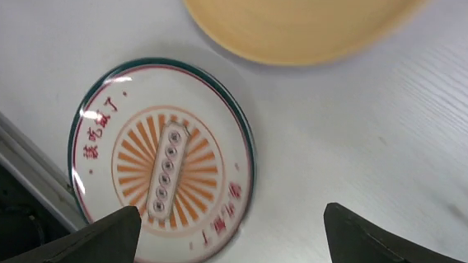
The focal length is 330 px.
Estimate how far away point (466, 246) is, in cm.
23.5
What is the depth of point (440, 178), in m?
0.235
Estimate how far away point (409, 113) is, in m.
0.237
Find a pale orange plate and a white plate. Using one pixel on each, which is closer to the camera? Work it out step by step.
Pale orange plate: at (273, 16), depth ≈ 24.5 cm
White plate: at (157, 120), depth ≈ 29.0 cm
Compare the depths: 24.5 < 29.0
Answer: pale orange plate
